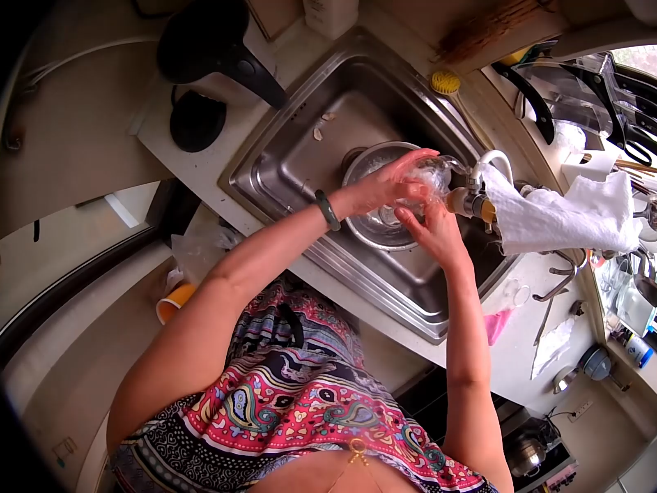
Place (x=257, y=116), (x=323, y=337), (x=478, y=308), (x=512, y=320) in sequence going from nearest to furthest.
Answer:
1. (x=478, y=308)
2. (x=257, y=116)
3. (x=323, y=337)
4. (x=512, y=320)

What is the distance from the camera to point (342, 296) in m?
0.560

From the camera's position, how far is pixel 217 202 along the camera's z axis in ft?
1.639

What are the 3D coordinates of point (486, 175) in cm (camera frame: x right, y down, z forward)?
(13.6, -6.2, 18.4)

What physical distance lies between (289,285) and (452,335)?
1.589ft

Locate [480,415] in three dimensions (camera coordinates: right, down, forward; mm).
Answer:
(203, 244, 249)

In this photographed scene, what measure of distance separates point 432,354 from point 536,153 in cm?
58.2

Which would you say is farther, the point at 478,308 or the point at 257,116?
the point at 257,116

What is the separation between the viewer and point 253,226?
0.510 meters

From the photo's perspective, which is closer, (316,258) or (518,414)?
(316,258)

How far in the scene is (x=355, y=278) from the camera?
1.787ft

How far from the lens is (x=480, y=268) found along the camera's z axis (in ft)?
1.822

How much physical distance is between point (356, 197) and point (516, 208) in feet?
0.722

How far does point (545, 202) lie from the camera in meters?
0.177

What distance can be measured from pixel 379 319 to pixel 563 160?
585 millimetres

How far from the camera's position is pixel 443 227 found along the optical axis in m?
0.332

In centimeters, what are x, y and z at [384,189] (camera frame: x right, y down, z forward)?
(7.6, -7.8, 33.2)

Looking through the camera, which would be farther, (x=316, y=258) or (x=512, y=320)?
(x=512, y=320)

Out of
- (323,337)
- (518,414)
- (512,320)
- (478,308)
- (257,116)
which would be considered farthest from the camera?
(518,414)

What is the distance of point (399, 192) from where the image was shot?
0.324 metres

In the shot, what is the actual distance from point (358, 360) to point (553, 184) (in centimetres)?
66.3

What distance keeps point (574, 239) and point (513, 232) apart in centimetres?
5.8

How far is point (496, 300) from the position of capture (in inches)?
22.46
